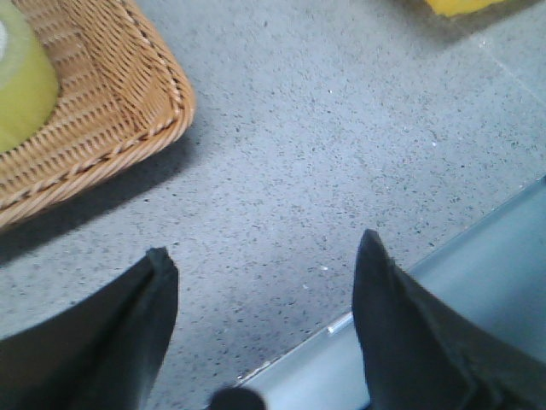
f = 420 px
Prompt: The point at (115, 265) vs the point at (110, 294), which is nearer the lens?
[A] the point at (115, 265) [B] the point at (110, 294)
Response: [B] the point at (110, 294)

Prompt: Give me the direct distance from the point at (388, 125) to the point at (110, 294).
[A] 56 centimetres [B] 29 centimetres
Response: [B] 29 centimetres

Prompt: Between the point at (388, 125) and the point at (249, 367), what's closest to the camera?
[A] the point at (249, 367) [B] the point at (388, 125)
Response: [A] the point at (249, 367)

Prompt: Check whether the distance from the camera to the point at (108, 262) is below 50 centimetres.
[A] No [B] Yes
Response: [B] Yes

Prompt: Measure the point at (108, 262) to the point at (181, 338), straight line.
[A] 66 centimetres [B] 15 centimetres [C] 32 centimetres [D] 7 centimetres
Response: [D] 7 centimetres

Prompt: What is the distance between the camera and the point at (73, 225)?
[A] 29 centimetres [B] 17 centimetres
Response: [A] 29 centimetres

Prompt: Say whether the point at (181, 338) is located less than 43 centimetres from the camera that shot this.
[A] Yes [B] No
Response: [A] Yes

